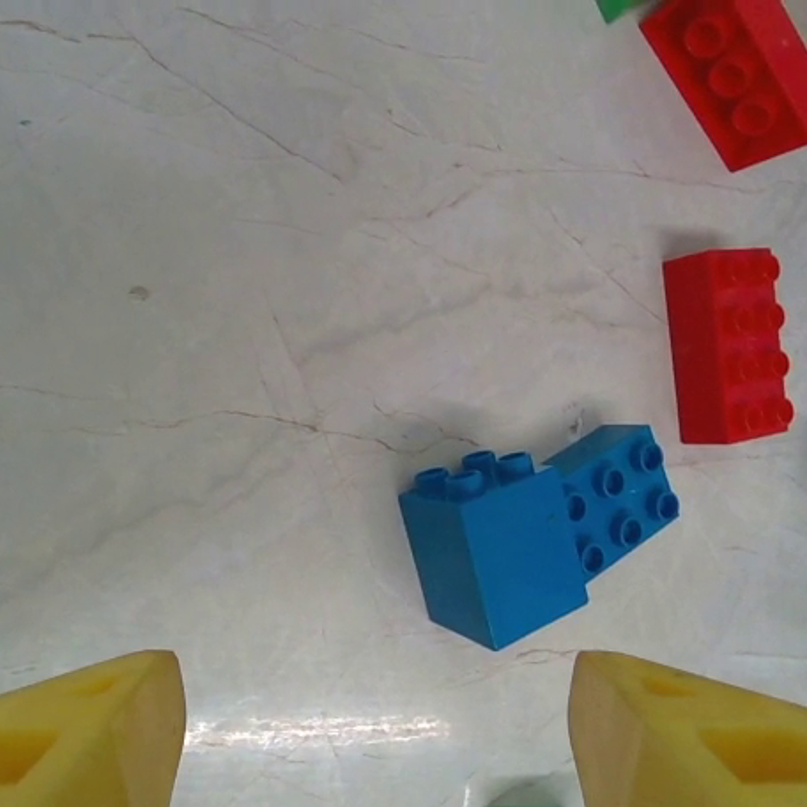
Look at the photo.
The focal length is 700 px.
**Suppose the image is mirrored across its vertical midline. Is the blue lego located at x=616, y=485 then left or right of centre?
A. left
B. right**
A

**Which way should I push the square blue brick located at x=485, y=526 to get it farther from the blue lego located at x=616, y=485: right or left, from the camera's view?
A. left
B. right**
A

